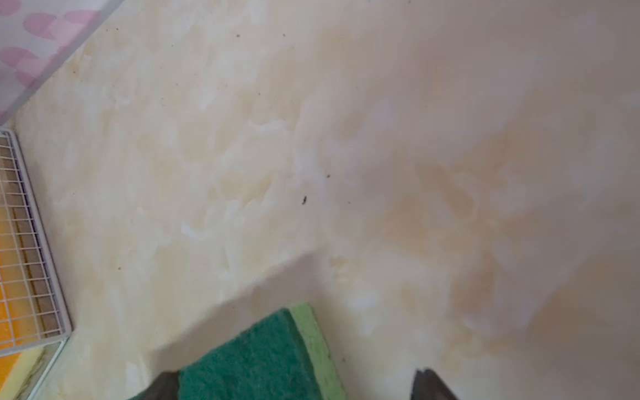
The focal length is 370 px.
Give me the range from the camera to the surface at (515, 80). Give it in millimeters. Estimated at 114 mm.
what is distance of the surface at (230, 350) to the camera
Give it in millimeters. 138 mm, roughly.
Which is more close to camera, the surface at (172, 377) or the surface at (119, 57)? The surface at (172, 377) is the nearer one.
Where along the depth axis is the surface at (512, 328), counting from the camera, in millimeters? Estimated at 112 mm.
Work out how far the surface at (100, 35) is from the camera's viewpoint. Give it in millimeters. Roughly 243 mm from the viewpoint.
